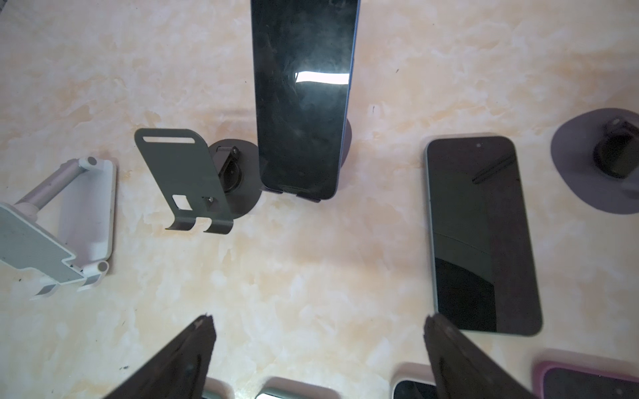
[request] If you stood in front of the camera facing into its lens, which hand would be on the side of the phone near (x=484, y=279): left or right?
[reply] left
[request] In normalised coordinates running from -1 at the right edge to +1 at the left edge, is the phone's horizontal coordinate positive or negative?
[reply] negative
[request] Turn this picture through a full turn: is the dark stand near (x=223, y=194) then on the right or left of it?
[reply] left
